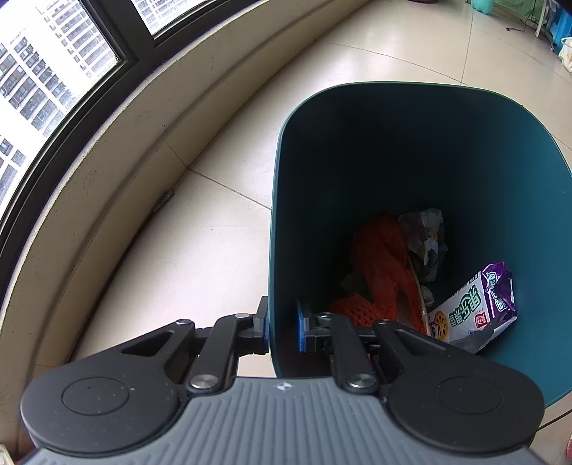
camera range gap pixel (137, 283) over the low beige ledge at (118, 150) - 95 mm
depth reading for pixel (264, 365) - 370 mm
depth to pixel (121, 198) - 421 mm
